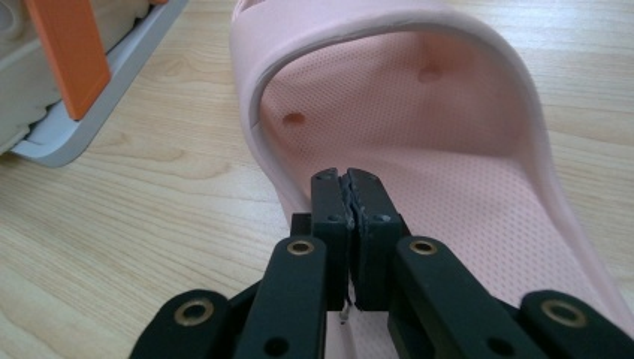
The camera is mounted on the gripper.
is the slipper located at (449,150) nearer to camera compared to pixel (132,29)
Yes

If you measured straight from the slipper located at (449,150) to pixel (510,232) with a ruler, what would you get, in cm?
Approximately 4.7 cm

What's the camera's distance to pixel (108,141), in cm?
Approximately 21.0 cm

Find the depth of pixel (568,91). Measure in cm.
Approximately 14.7 cm

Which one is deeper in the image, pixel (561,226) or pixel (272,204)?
Pixel (272,204)

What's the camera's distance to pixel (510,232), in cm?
Approximately 10.8 cm

